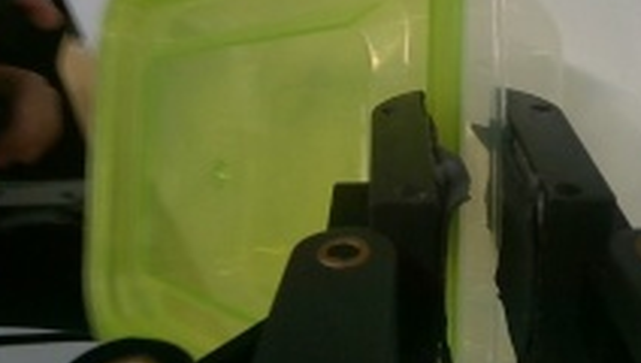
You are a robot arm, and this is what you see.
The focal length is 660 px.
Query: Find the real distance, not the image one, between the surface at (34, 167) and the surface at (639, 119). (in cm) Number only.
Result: 27.8
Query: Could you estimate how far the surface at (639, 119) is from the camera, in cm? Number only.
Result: 13.9
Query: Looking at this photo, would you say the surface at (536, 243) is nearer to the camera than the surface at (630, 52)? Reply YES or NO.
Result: YES.
